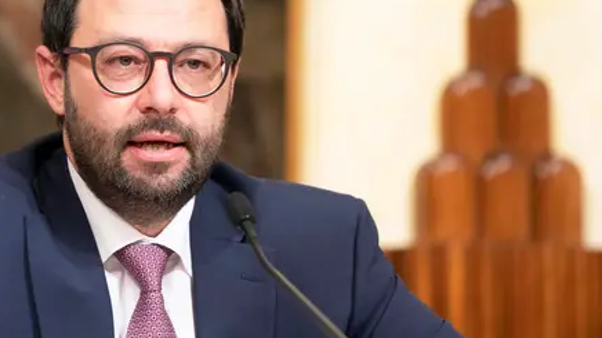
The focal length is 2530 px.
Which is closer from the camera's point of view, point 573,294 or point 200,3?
point 200,3

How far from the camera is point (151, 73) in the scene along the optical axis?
3.59m

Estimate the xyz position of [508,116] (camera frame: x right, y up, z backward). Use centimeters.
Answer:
(50, 13, -612)

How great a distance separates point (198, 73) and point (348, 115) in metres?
2.72

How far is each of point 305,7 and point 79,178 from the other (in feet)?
8.36

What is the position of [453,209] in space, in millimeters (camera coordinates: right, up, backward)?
(360, -94, -6001)

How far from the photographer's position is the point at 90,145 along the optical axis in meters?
3.71

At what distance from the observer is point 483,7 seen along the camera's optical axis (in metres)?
6.14

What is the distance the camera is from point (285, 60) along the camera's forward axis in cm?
623

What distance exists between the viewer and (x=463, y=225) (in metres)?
6.01

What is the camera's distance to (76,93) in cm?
374

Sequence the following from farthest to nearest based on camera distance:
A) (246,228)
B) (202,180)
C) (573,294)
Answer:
(573,294), (202,180), (246,228)

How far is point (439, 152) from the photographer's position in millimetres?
6210

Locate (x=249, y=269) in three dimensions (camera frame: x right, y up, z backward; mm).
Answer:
(-79, -153, -3846)

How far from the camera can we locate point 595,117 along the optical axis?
6362 millimetres

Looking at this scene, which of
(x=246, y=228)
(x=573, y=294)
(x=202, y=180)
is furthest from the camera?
(x=573, y=294)

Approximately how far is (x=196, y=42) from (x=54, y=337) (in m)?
0.47

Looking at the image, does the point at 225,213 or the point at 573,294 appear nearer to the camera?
the point at 225,213

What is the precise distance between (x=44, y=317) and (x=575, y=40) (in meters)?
3.08

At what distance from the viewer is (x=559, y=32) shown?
640 cm

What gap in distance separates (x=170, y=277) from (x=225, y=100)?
28 centimetres

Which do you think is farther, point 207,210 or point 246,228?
point 207,210

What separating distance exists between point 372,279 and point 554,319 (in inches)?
75.4
